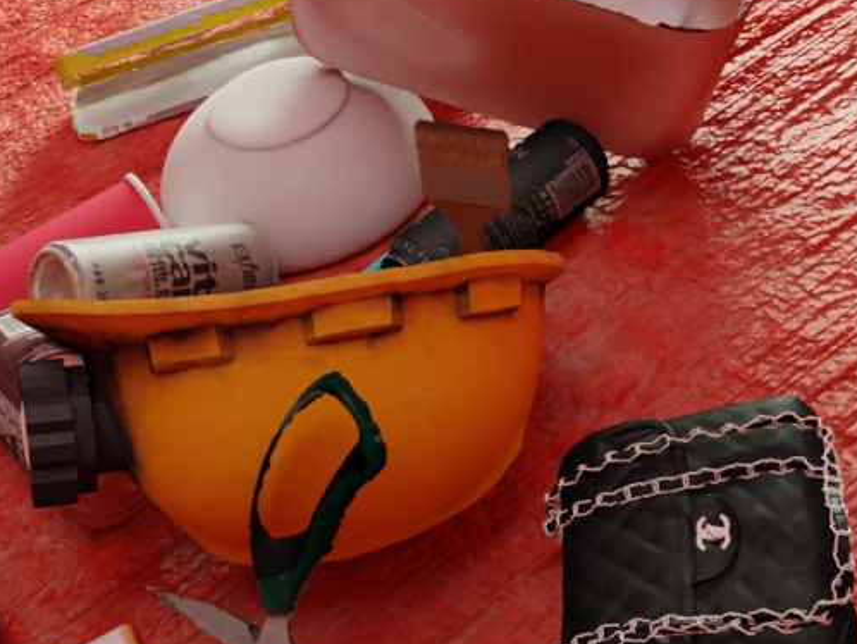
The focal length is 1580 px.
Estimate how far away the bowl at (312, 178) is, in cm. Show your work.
Edges: (161, 172), (419, 172)
True size ≈ 15.7 cm
Apparent size = 419 − 161 = 258 px
Depth = focal length × true size / apparent size = 1580 × 15.7 / 258 = 96.1 cm
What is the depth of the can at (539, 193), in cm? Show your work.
Edges: (374, 268), (571, 122)
True size ≈ 13.4 cm
Apparent size = √((571 − 374)² + (268 − 122)²) = 245 px
Depth = focal length × true size / apparent size = 1580 × 13.4 / 245 = 86.4 cm
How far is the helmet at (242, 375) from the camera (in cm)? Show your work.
Edges: (14, 317), (560, 257)
True size ≈ 25.2 cm
Apparent size = √((560 − 14)² + (317 − 257)²) = 549 px
Depth = focal length × true size / apparent size = 1580 × 25.2 / 549 = 72.5 cm
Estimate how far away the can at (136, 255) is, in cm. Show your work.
Edges: (27, 276), (272, 253)
True size ≈ 13.4 cm
Apparent size = √((272 − 27)² + (276 − 253)²) = 246 px
Depth = focal length × true size / apparent size = 1580 × 13.4 / 246 = 86.1 cm
